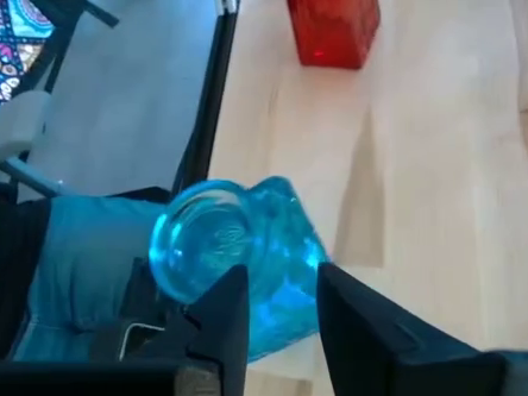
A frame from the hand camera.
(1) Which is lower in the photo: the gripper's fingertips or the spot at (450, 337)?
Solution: The spot at (450, 337) is lower in the photo.
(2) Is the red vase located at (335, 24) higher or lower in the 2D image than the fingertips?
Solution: In the 2D image, the red vase located at (335, 24) appears higher than the fingertips.
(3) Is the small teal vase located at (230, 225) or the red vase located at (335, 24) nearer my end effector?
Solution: The small teal vase is the nearer one.
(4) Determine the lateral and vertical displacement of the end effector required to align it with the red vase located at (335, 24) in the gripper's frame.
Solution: Go 5.1 cm right and 8.6 cm up.
